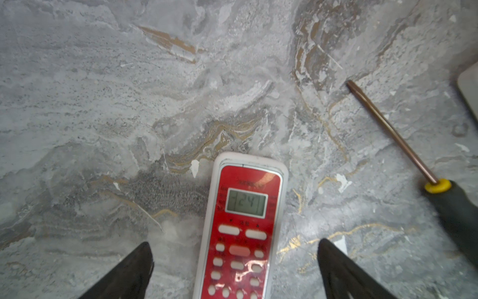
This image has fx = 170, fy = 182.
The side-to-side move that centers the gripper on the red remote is 8mm right.
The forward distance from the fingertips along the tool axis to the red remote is 20mm.
